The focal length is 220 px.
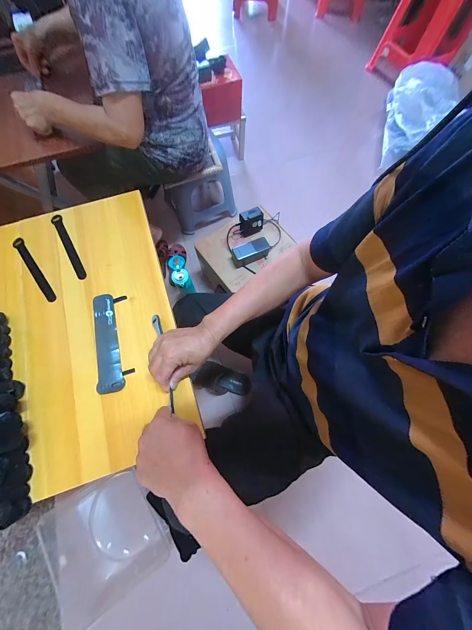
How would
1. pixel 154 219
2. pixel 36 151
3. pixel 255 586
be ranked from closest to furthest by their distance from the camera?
pixel 255 586, pixel 36 151, pixel 154 219

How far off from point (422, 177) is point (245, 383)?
0.78 m

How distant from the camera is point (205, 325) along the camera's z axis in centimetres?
39.7

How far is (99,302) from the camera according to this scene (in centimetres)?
46.1

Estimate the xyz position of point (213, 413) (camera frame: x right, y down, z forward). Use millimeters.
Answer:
(-86, 385, 855)

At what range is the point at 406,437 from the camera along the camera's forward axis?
0.21 meters

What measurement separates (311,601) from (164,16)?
37.18 inches

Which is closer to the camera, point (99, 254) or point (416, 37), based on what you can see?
point (99, 254)

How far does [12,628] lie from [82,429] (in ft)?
2.92

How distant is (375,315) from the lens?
10.03 inches

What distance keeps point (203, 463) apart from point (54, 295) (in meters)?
0.47

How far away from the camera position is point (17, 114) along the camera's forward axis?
0.52m

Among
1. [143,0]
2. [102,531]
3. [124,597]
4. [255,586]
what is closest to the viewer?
[255,586]

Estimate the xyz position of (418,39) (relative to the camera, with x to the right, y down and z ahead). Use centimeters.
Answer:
(121.4, -183.5, 145.9)

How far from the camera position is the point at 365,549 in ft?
2.39

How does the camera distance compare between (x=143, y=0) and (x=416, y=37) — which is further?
(x=416, y=37)

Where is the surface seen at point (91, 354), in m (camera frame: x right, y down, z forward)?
(-0.284, 0.078, 0.432)

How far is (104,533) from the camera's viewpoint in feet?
2.42

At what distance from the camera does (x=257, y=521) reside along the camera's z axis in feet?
0.79

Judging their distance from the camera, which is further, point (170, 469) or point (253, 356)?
point (253, 356)

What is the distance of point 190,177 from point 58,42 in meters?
0.43

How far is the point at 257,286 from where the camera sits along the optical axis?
1.298 ft

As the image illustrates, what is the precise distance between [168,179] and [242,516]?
0.90 m
